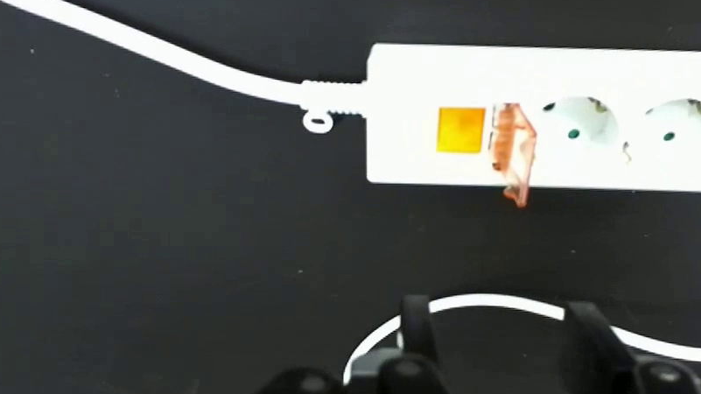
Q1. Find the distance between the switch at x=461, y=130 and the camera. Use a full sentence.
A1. The depth of the switch at x=461, y=130 is 27.4 cm.

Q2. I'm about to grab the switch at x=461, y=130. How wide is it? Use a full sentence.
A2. For the switch at x=461, y=130, the width is 1.9 cm.

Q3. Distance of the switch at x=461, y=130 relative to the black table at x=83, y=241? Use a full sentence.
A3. A straight line from the black table at x=83, y=241 to the switch at x=461, y=130 would be 22.2 cm long.

